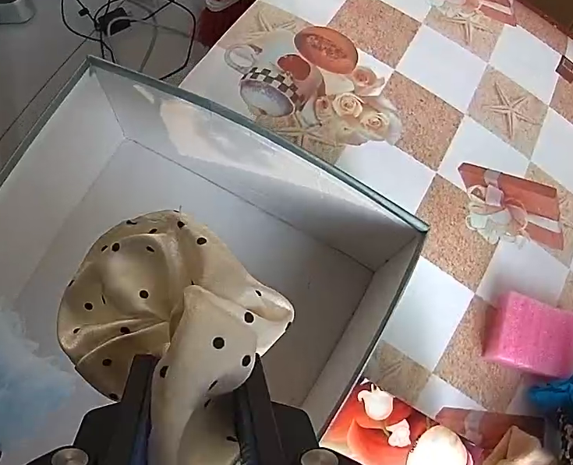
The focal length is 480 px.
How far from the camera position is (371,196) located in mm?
230

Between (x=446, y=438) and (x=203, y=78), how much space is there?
0.295 meters

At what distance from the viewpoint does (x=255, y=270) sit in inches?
12.15

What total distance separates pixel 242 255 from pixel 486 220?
0.590 ft

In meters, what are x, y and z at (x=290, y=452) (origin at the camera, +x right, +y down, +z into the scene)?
(0.002, 0.041, 0.084)

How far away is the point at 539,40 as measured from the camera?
384 millimetres

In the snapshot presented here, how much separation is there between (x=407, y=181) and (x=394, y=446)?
0.186 meters

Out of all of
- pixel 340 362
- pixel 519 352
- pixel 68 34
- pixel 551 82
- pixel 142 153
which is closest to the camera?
pixel 340 362

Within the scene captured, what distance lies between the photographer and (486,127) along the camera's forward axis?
35.8cm

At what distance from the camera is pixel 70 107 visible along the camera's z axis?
9.65 inches

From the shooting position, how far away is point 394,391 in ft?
0.975

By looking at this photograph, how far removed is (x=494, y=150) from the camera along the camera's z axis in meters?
0.353

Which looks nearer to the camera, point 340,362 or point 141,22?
point 340,362

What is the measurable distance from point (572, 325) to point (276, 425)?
29.2 centimetres

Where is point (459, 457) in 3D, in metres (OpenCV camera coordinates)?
(0.097, 0.117, 0.226)

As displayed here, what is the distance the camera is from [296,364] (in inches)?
11.59

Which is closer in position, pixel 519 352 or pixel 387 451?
pixel 387 451

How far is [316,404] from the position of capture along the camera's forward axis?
0.243 m

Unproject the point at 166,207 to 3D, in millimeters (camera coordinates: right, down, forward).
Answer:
(-80, -17, 316)

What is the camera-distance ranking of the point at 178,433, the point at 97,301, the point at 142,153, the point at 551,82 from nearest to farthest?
the point at 178,433 < the point at 97,301 < the point at 142,153 < the point at 551,82

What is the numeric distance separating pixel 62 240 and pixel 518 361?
319 mm

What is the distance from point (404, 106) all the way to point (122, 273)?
29.4cm
